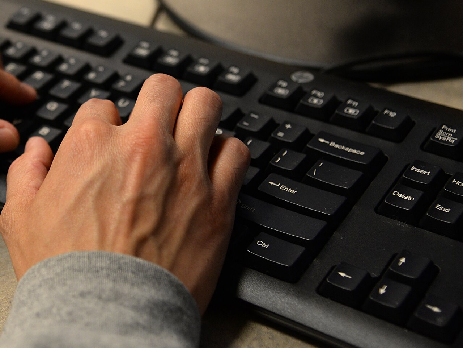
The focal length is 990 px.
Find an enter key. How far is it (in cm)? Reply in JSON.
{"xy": [302, 196], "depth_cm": 44.6}
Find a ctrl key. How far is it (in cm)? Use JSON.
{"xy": [276, 257], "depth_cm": 42.2}
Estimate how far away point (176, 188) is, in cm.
43.5
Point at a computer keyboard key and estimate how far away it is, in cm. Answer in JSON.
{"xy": [280, 220], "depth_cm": 43.7}
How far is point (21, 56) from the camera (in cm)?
56.4
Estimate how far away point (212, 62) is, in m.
0.532
